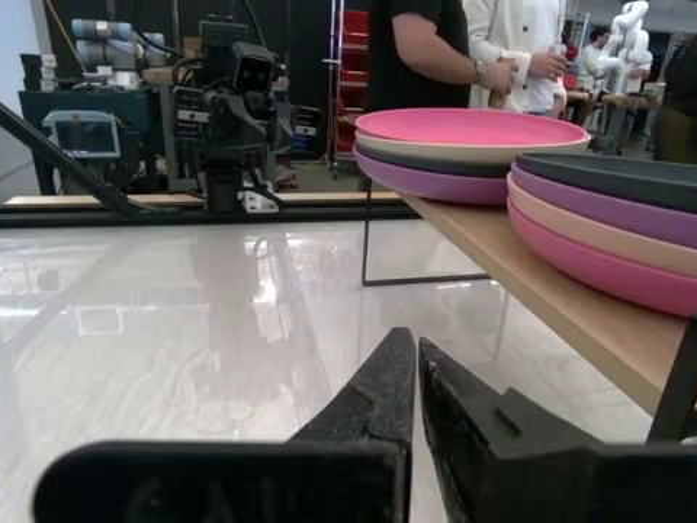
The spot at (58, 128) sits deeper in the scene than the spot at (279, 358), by 238.0cm.
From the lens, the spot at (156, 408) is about 36.6cm away.
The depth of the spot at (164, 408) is 36.8cm.
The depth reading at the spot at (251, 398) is 38.3cm.
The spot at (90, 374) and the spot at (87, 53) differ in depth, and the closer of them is the spot at (90, 374).
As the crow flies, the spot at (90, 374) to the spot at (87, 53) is 317.9cm.
